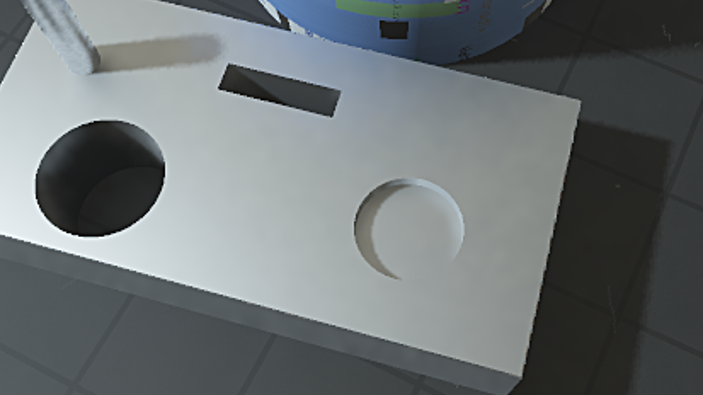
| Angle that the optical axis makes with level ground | 66° |
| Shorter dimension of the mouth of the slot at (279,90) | 1.1 cm |
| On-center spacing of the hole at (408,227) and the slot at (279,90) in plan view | 7.0 cm |
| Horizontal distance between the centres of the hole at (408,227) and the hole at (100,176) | 10.8 cm |
